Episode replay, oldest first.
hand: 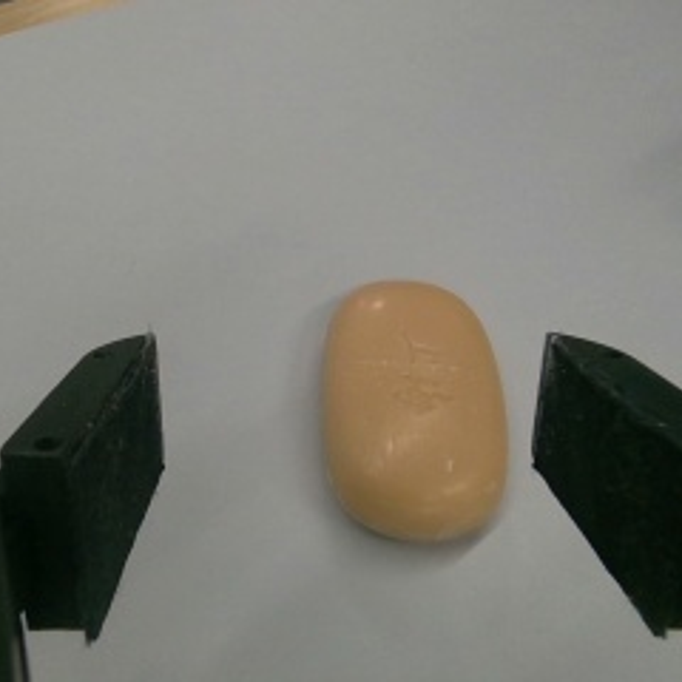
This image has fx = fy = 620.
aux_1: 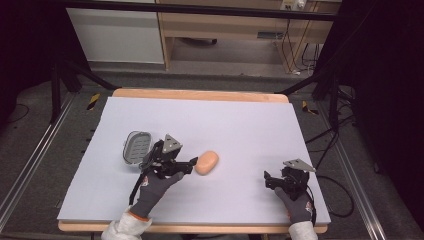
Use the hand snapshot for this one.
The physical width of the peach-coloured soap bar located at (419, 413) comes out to 56 mm.
